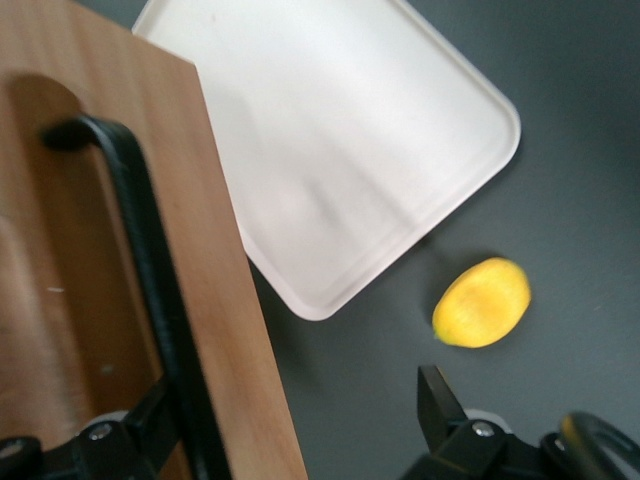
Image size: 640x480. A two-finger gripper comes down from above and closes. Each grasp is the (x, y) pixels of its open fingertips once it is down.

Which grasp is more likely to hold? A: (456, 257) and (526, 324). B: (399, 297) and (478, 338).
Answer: A

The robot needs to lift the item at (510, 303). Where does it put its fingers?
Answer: [[445, 270], [511, 334]]

